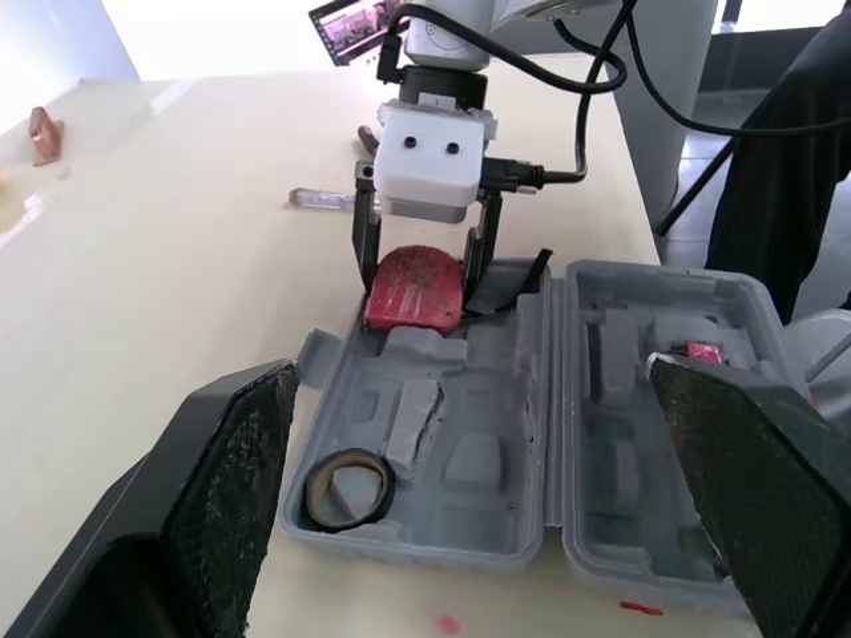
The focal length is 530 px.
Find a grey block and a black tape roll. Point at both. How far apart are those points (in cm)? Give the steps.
Grey block: pixel (420, 406), depth ≈ 28.2 cm
Black tape roll: pixel (317, 484), depth ≈ 25.4 cm
Difference in the image plane ≈ 6.0 cm
Depth difference = 28.2 - 25.4 = 2.8 cm
Total distance = sqrt(difference in the image plane^2 + depth difference^2) = sqrt(6.0^2 + 2.8^2) = 6.6 cm
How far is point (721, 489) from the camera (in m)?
0.08
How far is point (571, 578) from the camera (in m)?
0.22
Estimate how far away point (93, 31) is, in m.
0.79
